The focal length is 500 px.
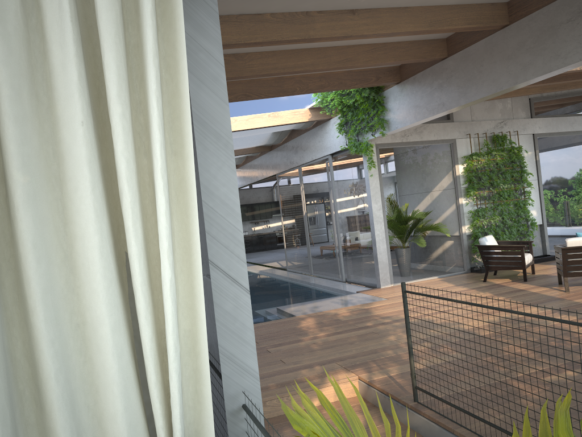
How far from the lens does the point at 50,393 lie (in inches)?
56.9

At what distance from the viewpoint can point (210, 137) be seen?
181cm

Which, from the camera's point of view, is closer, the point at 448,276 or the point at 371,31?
the point at 371,31

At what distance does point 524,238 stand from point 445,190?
201cm

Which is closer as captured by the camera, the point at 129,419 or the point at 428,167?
the point at 129,419

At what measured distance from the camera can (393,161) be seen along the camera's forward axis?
949cm

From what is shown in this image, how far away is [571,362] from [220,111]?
3959mm

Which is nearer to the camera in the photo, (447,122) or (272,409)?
(272,409)

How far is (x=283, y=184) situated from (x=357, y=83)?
20.3 feet

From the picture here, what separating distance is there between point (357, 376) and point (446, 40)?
15.6 ft

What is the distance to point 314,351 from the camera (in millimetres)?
5536

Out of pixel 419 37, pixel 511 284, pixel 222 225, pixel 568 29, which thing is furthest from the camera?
pixel 511 284

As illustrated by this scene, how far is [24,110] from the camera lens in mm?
1460

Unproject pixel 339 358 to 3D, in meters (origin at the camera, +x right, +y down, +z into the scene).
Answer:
(0.49, 1.43, 5.16)

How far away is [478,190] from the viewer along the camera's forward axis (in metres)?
9.93

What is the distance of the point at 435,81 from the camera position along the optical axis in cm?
714

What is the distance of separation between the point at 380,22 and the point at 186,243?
432cm

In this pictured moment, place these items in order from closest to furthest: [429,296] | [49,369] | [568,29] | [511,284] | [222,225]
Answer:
[49,369] < [222,225] < [429,296] < [568,29] < [511,284]

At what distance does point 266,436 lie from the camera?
154cm

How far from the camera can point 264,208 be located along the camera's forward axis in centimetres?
2407

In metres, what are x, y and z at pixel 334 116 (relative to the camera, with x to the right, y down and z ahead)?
(0.89, -2.08, 10.35)

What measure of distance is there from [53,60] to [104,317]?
31.1 inches

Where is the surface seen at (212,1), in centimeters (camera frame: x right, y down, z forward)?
(-29, -79, 183)
